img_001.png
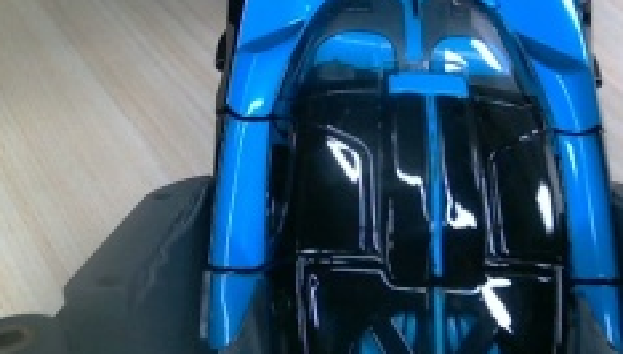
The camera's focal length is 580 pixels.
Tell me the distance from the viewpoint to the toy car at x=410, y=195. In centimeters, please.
7.5 centimetres
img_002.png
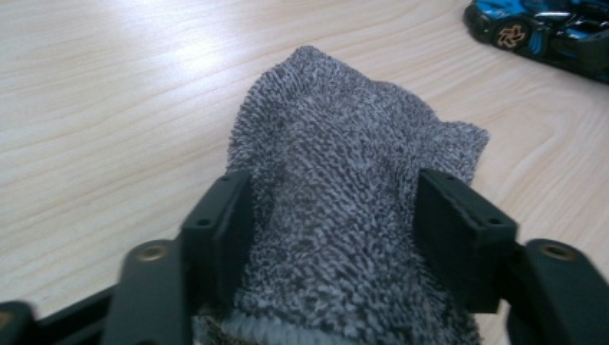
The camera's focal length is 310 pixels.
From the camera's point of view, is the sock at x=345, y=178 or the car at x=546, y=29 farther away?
the car
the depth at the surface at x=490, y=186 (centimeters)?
15.7 centimetres
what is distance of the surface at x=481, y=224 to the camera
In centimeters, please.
6.7 centimetres
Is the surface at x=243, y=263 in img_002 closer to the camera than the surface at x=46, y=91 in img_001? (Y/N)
Y
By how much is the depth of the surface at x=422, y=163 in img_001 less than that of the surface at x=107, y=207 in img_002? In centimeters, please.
4.7 centimetres
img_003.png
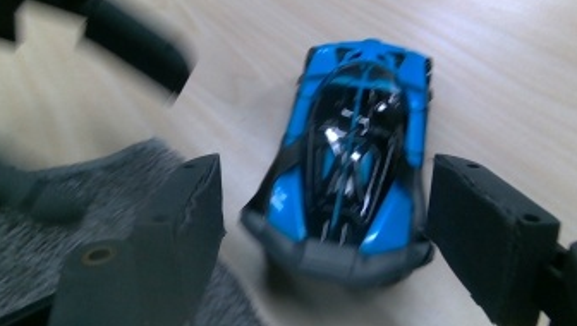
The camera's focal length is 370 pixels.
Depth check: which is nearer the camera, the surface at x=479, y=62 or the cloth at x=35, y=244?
the cloth at x=35, y=244
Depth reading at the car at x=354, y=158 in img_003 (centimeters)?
15.1 centimetres
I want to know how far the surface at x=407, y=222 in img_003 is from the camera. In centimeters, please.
13.2 centimetres
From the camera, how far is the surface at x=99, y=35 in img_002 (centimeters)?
18.0 centimetres
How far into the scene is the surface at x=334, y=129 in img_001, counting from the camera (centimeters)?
7.9 centimetres
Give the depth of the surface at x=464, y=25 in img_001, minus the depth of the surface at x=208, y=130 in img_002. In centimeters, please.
-6.6 centimetres
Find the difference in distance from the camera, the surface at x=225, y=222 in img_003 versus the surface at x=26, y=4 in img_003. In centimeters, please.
4.8 centimetres
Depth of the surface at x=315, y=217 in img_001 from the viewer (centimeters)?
7.6 centimetres
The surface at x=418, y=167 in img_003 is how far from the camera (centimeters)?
15.2 centimetres
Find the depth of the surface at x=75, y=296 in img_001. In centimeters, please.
6.4 centimetres
